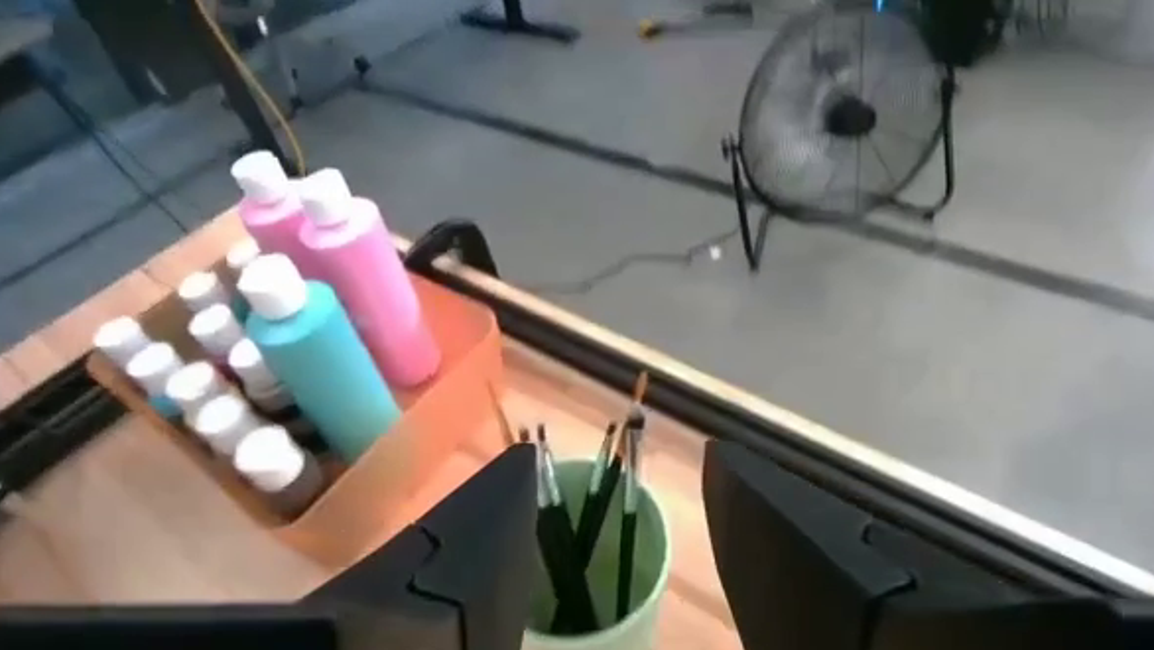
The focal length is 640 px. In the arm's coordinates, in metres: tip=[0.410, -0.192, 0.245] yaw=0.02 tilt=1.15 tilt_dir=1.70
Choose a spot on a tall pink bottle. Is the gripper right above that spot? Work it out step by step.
Tall pink bottle: pixel (345, 235)
Where the gripper would land: below the picture
Gap right in the picture ≈ -0.169 m
Gap up in the picture ≈ 0.251 m
Picture right, in the arm's axes = (cos(yaw), sin(yaw)) = (cos(0.02), sin(0.02)) = (1.000, 0.020)
Picture up, in the arm's axes = (-sin(yaw), cos(yaw)) = (-0.020, 1.000)
Move = gap right × picture right + gap up × picture up = -0.169 × (1.000, 0.020) + 0.251 × (-0.020, 1.000) = (-0.174, 0.248) m
New position = tip + move = (0.410, -0.192) + (-0.174, 0.248) = (0.236, 0.056) m
Length of the move = √((-0.174)² + 0.248²) = 0.303 m
Lined up (within 0.02 m)? 0.303 ≥ 0.02, so no
